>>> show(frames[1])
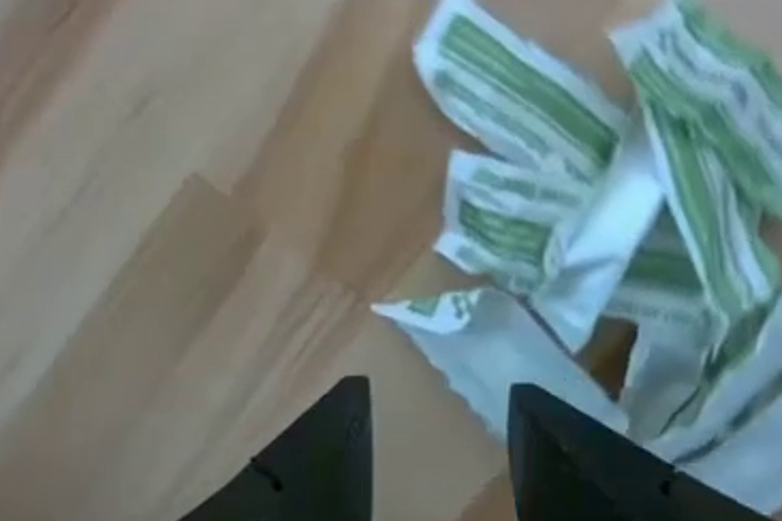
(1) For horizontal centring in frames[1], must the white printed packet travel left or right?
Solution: left
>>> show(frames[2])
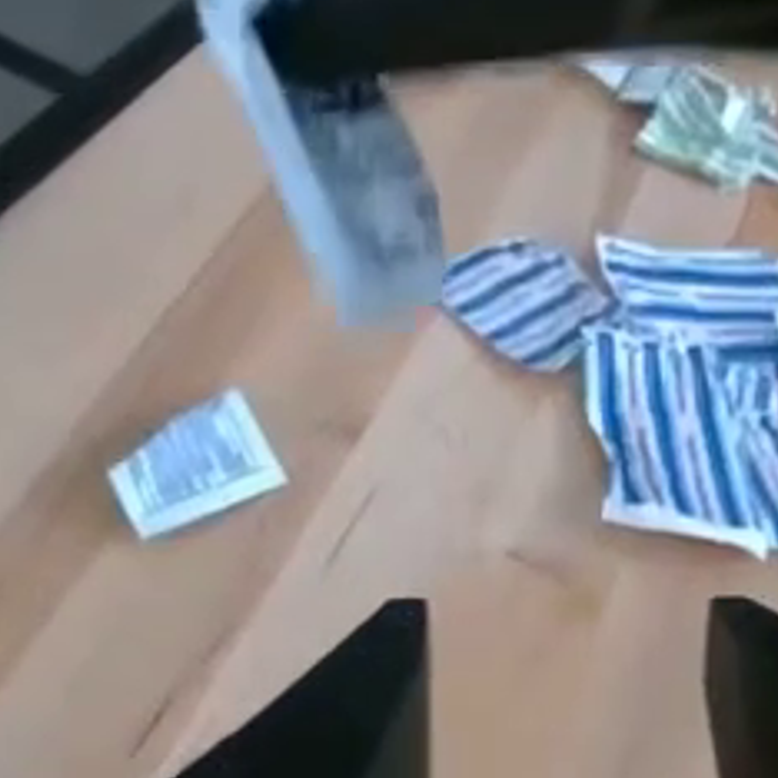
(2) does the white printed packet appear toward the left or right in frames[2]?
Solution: left
